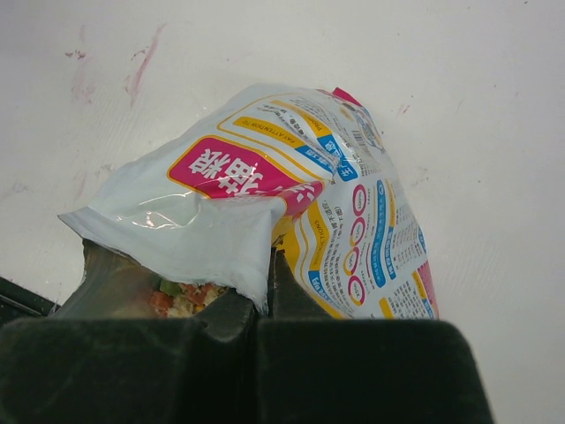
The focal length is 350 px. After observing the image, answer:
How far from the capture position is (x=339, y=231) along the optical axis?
18.8 centimetres

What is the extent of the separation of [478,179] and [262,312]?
1.343 ft

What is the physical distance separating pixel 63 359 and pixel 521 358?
491 mm

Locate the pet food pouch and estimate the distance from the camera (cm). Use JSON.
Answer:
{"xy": [265, 177], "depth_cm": 15.0}

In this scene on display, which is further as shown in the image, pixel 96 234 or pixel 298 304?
pixel 96 234

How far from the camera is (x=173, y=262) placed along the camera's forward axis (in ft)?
0.422

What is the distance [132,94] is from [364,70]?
0.287 m

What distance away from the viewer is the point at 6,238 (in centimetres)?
40.9

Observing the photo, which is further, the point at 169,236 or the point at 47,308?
the point at 47,308

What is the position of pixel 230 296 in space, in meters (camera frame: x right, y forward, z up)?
(-0.015, 0.095, -0.023)

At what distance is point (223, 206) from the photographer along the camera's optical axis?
138 millimetres

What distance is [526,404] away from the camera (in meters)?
0.390

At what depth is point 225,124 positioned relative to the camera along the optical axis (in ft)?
0.555

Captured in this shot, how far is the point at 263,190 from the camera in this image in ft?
0.482

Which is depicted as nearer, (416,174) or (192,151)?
(192,151)

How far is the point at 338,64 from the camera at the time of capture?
0.426 m

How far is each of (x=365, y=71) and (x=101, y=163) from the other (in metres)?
0.340

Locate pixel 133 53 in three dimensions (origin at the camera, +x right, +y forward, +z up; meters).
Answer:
(-0.189, 0.428, 0.200)
